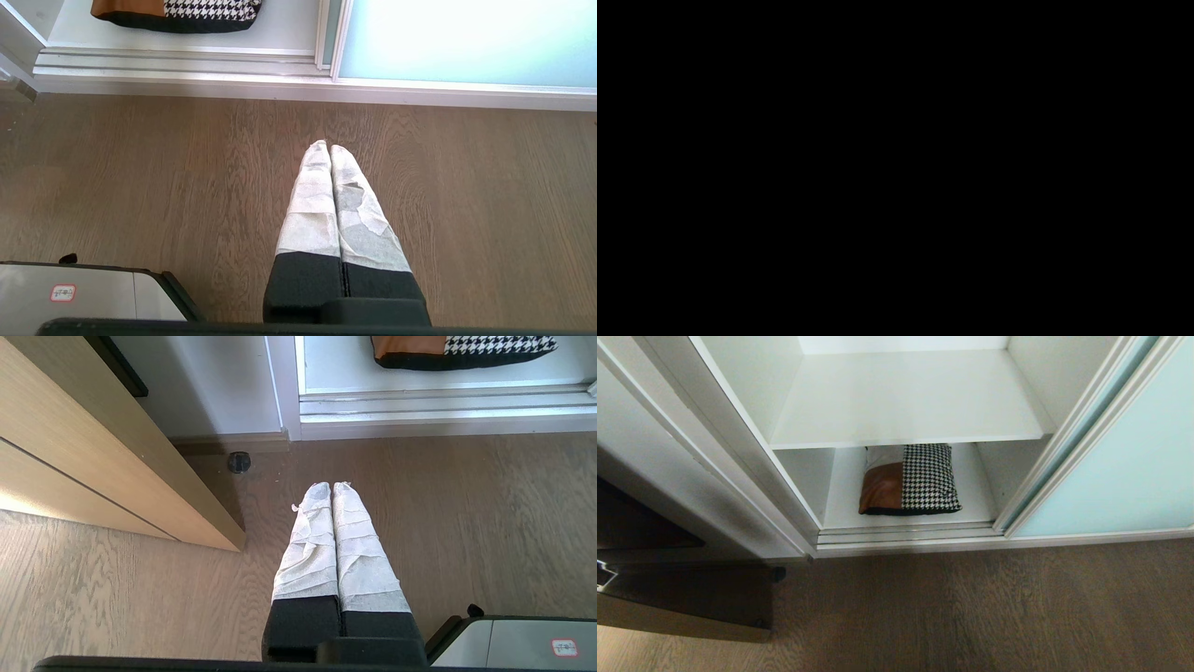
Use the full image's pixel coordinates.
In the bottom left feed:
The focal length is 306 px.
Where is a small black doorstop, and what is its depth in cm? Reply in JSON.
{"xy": [238, 463], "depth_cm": 82.0}
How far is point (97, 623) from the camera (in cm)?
70.5
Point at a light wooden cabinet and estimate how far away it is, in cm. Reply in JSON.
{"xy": [93, 463], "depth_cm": 32.8}
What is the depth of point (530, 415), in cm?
77.1
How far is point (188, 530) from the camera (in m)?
0.582
